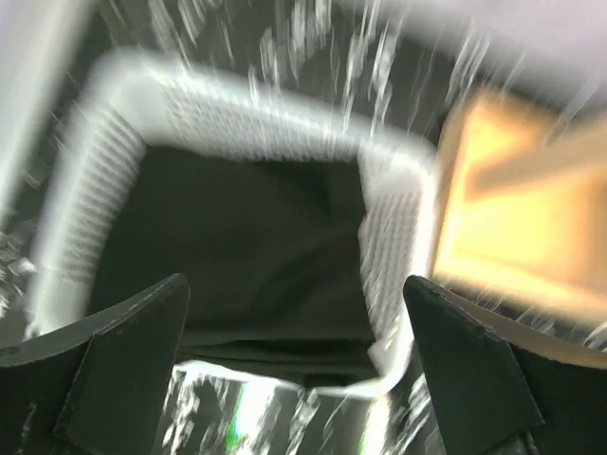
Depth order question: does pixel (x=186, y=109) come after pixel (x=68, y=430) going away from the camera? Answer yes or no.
Yes.
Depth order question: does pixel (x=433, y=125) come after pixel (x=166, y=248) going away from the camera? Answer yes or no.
Yes.
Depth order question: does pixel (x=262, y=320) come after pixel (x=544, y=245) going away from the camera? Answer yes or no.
No.
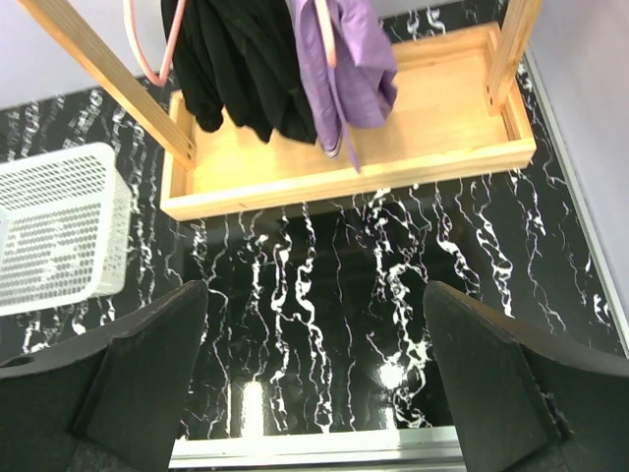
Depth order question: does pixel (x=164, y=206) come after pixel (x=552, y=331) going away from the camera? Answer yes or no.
Yes.
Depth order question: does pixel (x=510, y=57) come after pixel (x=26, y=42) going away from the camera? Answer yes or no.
No.
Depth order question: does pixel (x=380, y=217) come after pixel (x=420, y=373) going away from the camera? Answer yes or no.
Yes.
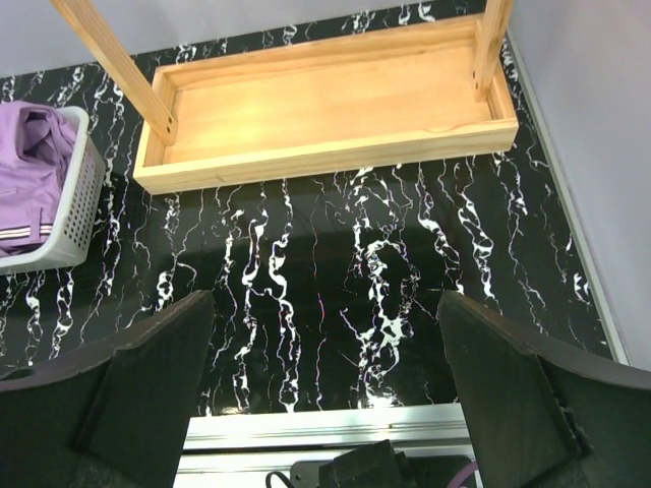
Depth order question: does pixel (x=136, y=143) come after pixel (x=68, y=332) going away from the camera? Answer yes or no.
Yes.
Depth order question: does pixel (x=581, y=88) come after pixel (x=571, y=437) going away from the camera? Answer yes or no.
Yes.
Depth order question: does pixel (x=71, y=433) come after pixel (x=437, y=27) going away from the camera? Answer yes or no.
No.
